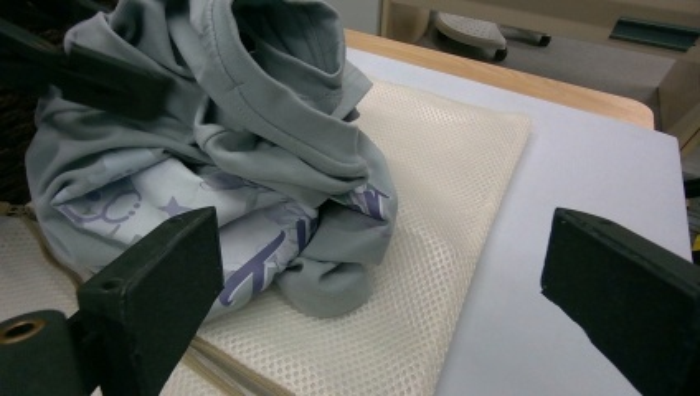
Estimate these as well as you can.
**Depth estimate for pixel (453, 278), please.
Options: 40.5 cm | 21.6 cm**
21.6 cm

**Under 40 cm from the camera, pixel (256, 301)?
Options: Yes | No**
Yes

**How much more distant from the viewpoint is pixel (321, 348) than pixel (297, 109)?
Options: 3.2 cm | 6.3 cm | 8.9 cm | 4.5 cm**
3.2 cm

